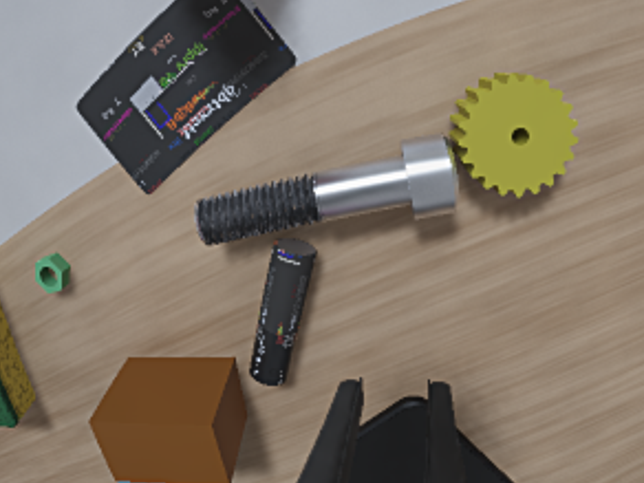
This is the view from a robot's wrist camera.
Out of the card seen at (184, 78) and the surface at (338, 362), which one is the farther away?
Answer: surface at (338, 362)
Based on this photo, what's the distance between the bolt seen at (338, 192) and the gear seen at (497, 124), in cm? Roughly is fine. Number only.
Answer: 6
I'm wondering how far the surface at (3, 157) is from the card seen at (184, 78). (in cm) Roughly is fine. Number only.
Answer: 10
